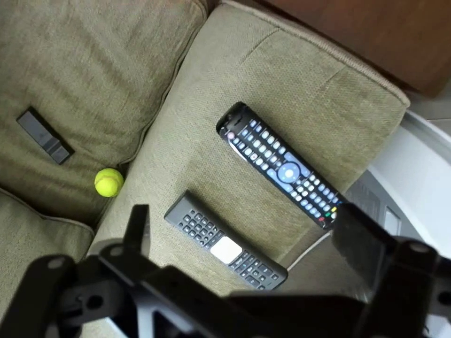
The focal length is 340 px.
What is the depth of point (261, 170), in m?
0.43
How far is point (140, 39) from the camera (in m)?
0.68
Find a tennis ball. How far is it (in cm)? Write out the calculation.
Position in the image: (109, 182)
Opposite edges: (100, 195), (115, 169)
Apparent span = √((115 − 100)² + (195 − 169)²) = 30 px
Actual span ≈ 6.6 cm
Distance from the camera = focal length × actual span ÷ apparent span = 340 × 6.6 ÷ 30 = 74.8 cm
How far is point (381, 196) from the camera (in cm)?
57.7
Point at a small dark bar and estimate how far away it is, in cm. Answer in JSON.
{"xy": [42, 134], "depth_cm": 74.5}
